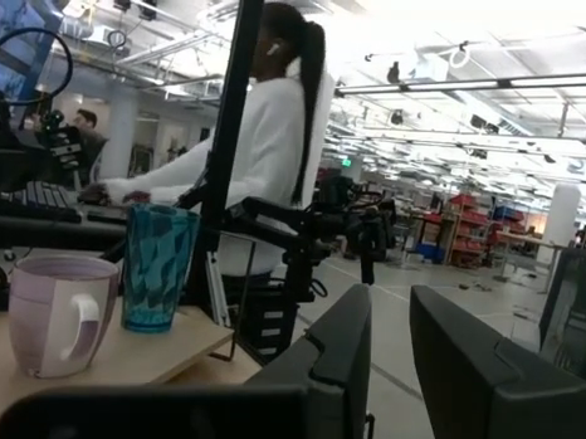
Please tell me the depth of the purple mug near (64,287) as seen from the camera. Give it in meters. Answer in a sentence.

The distance from the camera to the purple mug near (64,287) is 0.373 meters.

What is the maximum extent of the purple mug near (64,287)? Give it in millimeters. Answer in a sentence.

A ruler laid along the purple mug near (64,287) would read about 120 millimeters.

